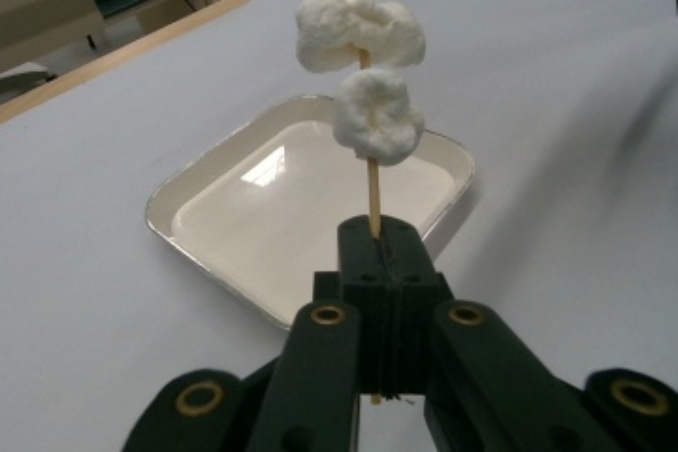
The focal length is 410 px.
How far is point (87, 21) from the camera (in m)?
1.380
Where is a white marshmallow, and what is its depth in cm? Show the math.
Location: (379, 127)
Opposite edges: (378, 70), (378, 159)
Span in pixels = 159 - 70 = 89 px
Real span: about 2.0 cm
Depth = focal length * real span / span in pixels = 410 * 2.0 / 89 = 9.2 cm
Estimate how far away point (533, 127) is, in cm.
27.4
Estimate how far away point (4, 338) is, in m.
0.207
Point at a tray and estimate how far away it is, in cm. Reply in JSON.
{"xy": [249, 211], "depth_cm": 24.7}
